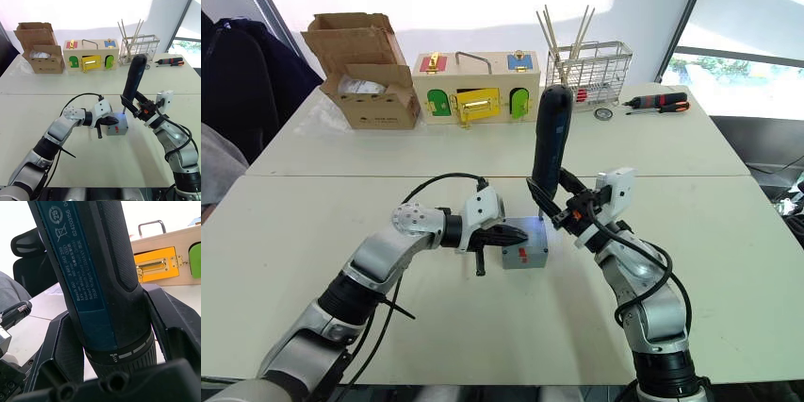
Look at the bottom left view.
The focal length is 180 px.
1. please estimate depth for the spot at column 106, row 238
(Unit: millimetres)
Around 63 mm.
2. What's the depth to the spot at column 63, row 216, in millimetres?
Roughly 60 mm.
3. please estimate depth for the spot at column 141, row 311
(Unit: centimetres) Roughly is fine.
It's 8 cm away.
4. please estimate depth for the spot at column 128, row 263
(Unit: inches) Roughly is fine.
About 3 in from the camera.
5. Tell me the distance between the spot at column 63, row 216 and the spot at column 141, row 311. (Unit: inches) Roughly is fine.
~2 in
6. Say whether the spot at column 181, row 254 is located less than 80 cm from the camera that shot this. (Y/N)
Y.
